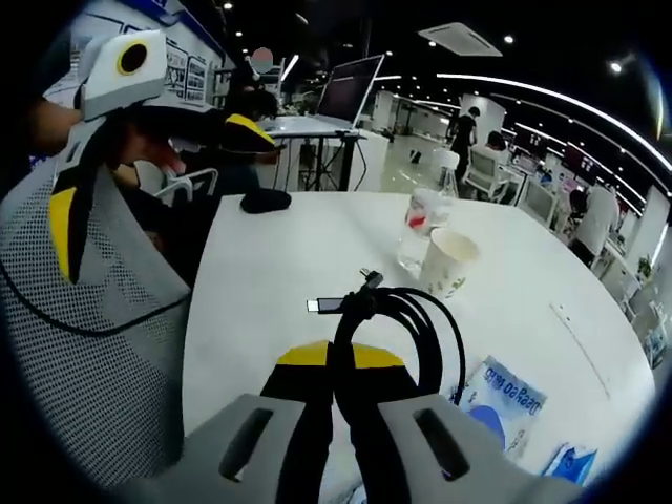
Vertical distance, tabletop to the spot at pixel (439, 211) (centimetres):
10.1
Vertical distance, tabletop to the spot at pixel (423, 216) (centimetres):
8.8
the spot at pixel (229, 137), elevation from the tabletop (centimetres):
17.0
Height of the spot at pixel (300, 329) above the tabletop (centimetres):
0.0
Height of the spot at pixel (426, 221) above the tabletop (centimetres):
8.3
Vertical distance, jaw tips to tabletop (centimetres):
7.8
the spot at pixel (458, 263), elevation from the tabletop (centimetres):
7.2
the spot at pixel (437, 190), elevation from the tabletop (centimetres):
12.4
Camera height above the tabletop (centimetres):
19.5
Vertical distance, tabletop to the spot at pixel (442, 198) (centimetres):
11.7
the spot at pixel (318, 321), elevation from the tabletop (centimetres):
0.0
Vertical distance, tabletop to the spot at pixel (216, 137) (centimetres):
17.1
